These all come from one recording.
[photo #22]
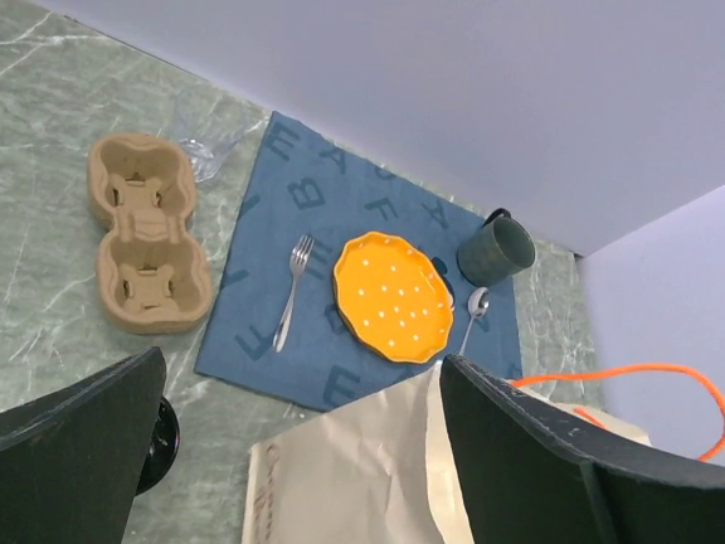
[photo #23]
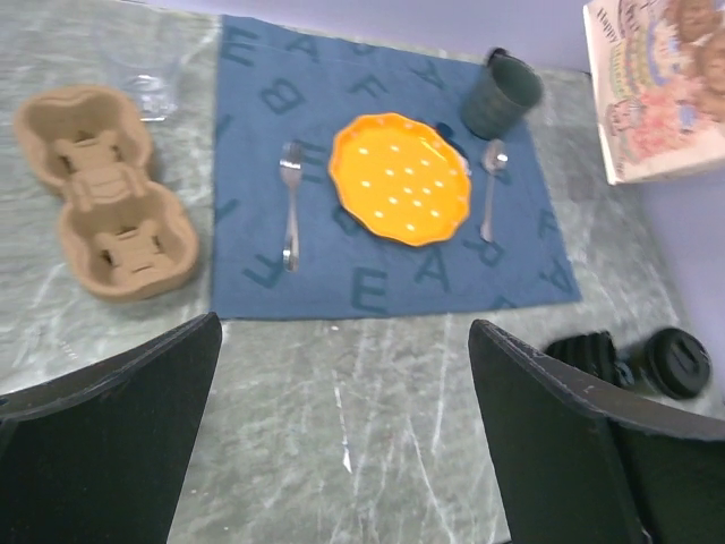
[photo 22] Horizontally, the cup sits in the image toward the right.
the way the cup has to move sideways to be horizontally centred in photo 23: left.
